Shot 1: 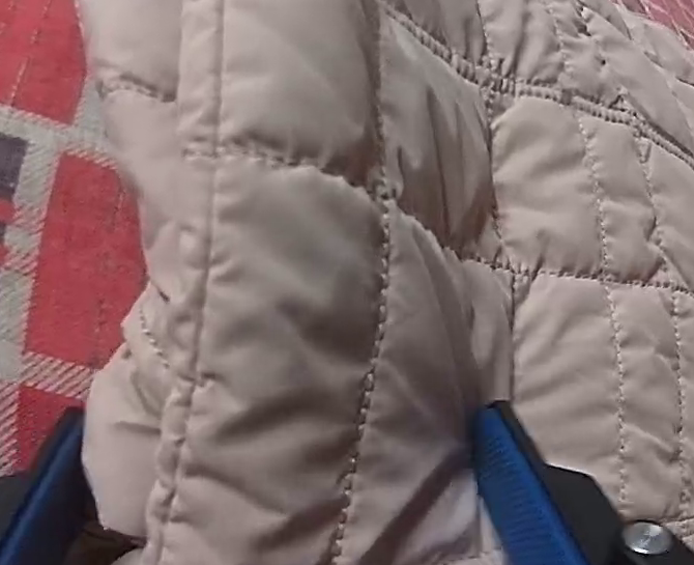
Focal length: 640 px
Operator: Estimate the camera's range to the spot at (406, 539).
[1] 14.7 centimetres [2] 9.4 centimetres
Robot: [2] 9.4 centimetres
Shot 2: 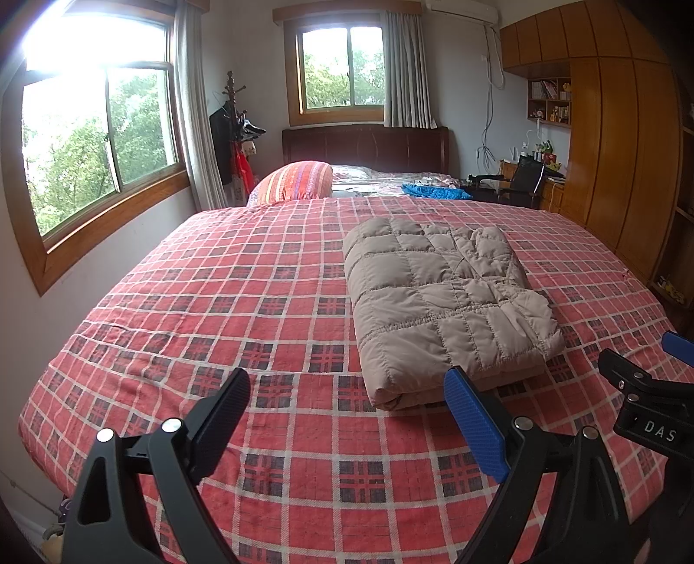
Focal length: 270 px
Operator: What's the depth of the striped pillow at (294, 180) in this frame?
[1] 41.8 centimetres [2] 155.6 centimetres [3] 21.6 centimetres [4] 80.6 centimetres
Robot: [2] 155.6 centimetres
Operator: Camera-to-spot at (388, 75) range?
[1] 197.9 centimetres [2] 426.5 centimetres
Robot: [1] 197.9 centimetres
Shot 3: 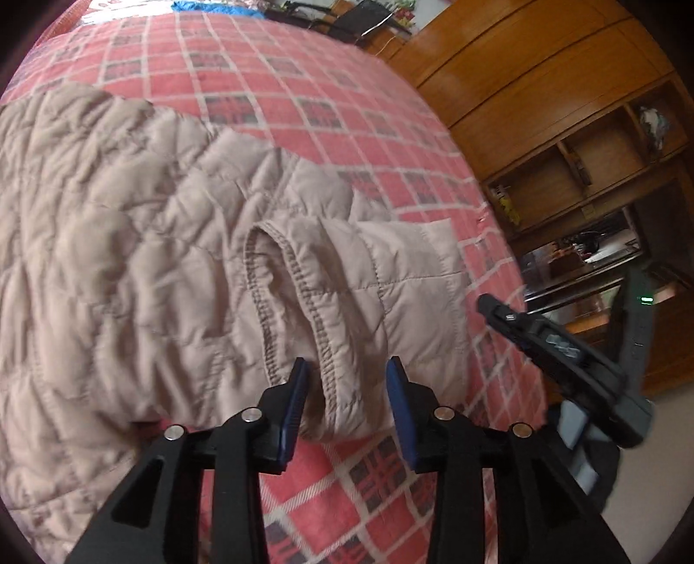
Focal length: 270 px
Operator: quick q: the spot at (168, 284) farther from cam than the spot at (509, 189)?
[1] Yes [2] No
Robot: [2] No
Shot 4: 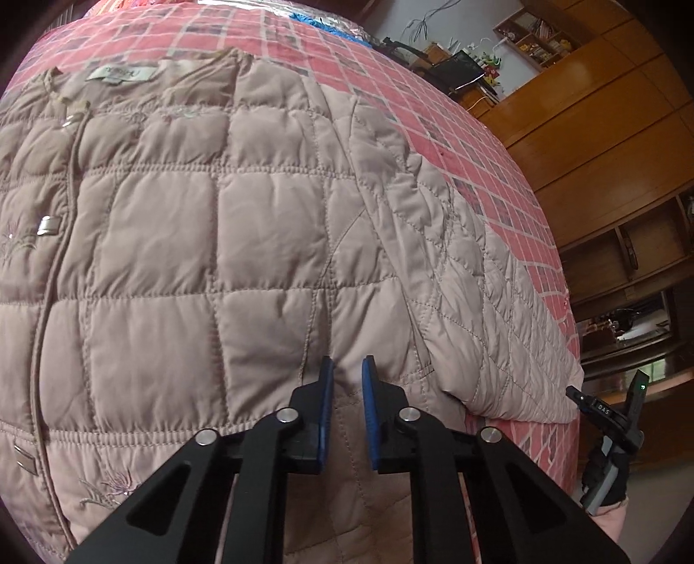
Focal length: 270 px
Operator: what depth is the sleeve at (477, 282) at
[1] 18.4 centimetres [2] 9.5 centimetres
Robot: [1] 18.4 centimetres
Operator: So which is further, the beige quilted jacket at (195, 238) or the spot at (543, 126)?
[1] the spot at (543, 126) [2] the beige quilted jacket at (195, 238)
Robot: [1] the spot at (543, 126)
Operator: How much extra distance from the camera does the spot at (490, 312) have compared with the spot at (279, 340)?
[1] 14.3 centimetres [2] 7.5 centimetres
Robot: [2] 7.5 centimetres
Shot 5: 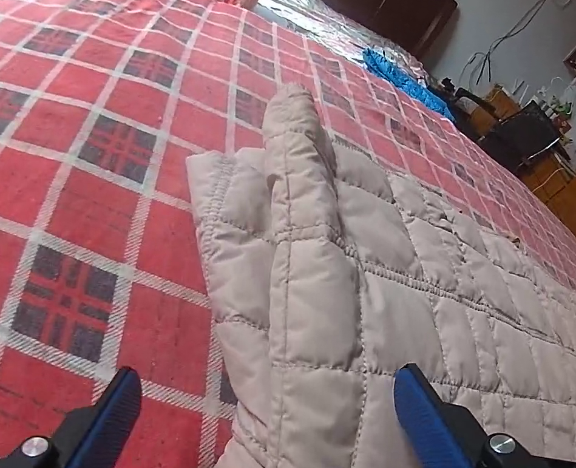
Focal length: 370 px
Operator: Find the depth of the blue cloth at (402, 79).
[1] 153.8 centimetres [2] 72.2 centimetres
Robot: [1] 153.8 centimetres
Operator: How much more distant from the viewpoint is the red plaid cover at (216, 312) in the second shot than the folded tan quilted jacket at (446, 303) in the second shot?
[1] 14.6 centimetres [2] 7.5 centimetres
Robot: [1] 14.6 centimetres
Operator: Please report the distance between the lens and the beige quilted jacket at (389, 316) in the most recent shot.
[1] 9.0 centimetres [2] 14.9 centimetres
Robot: [2] 14.9 centimetres
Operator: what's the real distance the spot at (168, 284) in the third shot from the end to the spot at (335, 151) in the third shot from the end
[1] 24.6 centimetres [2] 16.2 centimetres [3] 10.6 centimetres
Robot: [2] 16.2 centimetres
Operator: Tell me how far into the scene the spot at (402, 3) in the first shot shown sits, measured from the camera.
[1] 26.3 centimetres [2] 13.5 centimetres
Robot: [2] 13.5 centimetres
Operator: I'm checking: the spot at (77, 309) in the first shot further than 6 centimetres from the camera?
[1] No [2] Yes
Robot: [2] Yes
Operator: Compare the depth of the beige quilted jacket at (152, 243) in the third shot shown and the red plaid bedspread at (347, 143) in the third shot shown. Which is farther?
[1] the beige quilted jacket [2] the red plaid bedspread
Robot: [2] the red plaid bedspread
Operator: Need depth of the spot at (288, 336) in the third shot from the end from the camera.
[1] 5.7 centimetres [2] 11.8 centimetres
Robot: [2] 11.8 centimetres
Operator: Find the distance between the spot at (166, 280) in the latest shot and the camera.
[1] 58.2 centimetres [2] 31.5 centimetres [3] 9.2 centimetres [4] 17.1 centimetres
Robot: [4] 17.1 centimetres
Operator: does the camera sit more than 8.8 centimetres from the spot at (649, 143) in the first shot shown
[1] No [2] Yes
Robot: [2] Yes
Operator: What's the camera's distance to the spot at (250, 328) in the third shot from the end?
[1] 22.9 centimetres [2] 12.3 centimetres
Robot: [2] 12.3 centimetres
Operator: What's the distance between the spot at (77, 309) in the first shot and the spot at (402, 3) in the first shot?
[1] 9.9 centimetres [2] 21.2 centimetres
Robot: [1] 9.9 centimetres
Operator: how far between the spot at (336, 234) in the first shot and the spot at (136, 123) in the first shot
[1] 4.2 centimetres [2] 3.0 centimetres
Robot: [1] 4.2 centimetres
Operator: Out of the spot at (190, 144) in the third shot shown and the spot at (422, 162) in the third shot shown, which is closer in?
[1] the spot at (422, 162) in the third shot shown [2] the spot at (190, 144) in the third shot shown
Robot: [2] the spot at (190, 144) in the third shot shown
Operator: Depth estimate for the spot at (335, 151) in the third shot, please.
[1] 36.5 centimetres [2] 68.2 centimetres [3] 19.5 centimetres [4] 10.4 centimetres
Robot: [3] 19.5 centimetres
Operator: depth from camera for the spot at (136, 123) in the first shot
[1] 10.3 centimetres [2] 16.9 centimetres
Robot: [1] 10.3 centimetres
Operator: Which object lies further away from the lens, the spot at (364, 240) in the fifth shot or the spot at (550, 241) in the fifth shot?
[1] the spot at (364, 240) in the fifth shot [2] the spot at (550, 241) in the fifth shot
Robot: [2] the spot at (550, 241) in the fifth shot
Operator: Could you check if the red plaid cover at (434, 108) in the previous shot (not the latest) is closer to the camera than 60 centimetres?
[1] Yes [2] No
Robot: [1] Yes
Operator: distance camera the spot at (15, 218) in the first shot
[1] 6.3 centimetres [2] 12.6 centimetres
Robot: [2] 12.6 centimetres
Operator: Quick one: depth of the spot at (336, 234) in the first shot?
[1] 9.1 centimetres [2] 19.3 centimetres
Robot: [1] 9.1 centimetres
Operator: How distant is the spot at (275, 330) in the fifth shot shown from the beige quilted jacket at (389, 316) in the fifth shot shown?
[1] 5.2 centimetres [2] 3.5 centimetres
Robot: [1] 5.2 centimetres
